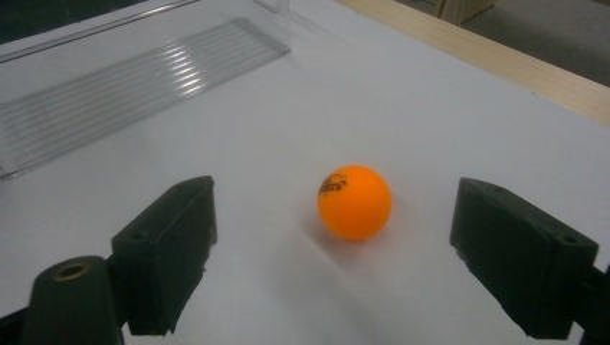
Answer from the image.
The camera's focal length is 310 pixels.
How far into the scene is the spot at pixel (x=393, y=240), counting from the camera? 18.3 centimetres
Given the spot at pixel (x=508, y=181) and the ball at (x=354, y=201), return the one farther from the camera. the spot at pixel (x=508, y=181)
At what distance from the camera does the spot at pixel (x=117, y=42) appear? 31.7 centimetres
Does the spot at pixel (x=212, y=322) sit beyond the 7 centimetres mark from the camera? yep
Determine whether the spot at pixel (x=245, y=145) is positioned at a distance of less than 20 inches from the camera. yep
